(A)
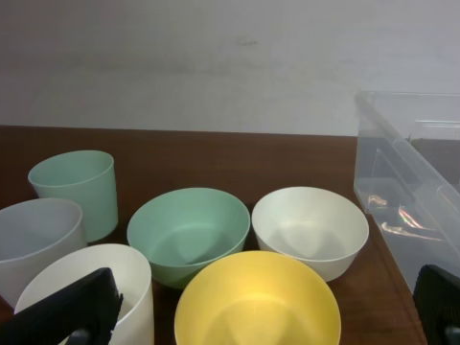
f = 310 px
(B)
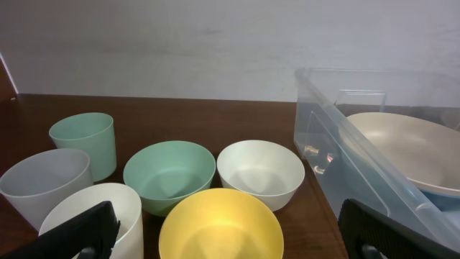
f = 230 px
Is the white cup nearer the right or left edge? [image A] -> left
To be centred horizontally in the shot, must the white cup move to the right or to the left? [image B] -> right
